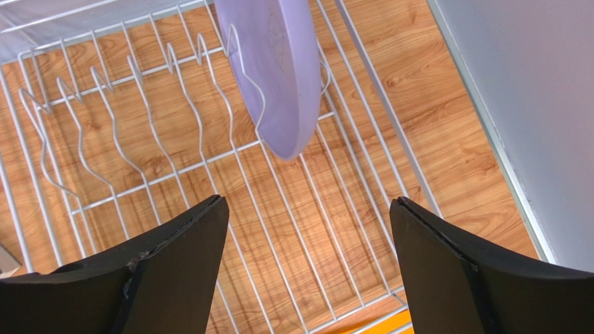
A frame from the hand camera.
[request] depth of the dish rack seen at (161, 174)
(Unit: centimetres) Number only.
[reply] 35.0
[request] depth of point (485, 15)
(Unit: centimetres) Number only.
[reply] 37.0
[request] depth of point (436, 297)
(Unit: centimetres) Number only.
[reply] 9.5
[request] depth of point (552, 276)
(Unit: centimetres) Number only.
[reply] 6.0
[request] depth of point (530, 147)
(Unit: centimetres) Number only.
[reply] 37.1
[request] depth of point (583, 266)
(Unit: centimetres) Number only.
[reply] 35.9
